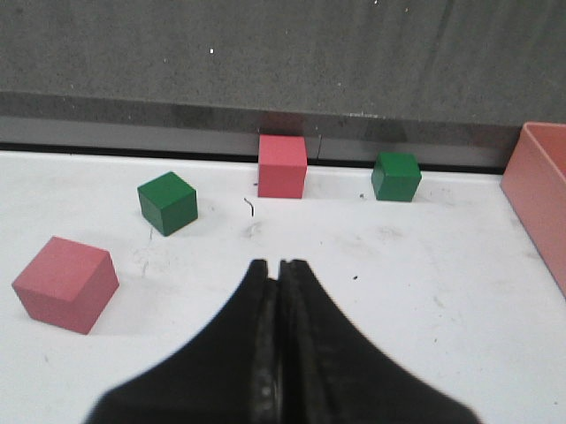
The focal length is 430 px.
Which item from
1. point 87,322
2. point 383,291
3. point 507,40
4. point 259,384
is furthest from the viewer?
point 507,40

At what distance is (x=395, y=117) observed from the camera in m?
0.569

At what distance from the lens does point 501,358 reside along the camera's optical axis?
0.435 metres

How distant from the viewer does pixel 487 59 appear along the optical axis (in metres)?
0.726

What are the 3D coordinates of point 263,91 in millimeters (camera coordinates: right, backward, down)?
(-26, -584, -136)

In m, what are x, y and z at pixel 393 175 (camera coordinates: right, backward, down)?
(0.139, -0.553, -0.022)

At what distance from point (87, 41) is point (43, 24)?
91mm

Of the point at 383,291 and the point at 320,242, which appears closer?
the point at 383,291

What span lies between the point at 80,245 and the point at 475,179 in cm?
52.7

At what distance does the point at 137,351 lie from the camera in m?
0.404

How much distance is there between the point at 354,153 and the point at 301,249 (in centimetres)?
18.0

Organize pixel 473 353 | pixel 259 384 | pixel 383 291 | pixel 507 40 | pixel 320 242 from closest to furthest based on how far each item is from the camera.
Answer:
pixel 259 384
pixel 473 353
pixel 383 291
pixel 320 242
pixel 507 40

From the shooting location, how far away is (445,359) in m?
0.428

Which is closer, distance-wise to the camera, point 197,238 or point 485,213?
point 197,238

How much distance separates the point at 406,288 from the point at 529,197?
0.216 meters

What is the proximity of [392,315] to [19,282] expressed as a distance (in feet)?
1.169

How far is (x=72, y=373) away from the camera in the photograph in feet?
1.262

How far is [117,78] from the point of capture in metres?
0.573

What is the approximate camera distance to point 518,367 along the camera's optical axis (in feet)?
1.410

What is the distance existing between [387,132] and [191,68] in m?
0.286

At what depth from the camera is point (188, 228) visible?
52.0 centimetres

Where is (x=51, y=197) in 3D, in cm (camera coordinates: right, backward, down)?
(-28.4, -53.5, 0.6)

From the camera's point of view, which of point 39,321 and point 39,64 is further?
point 39,64
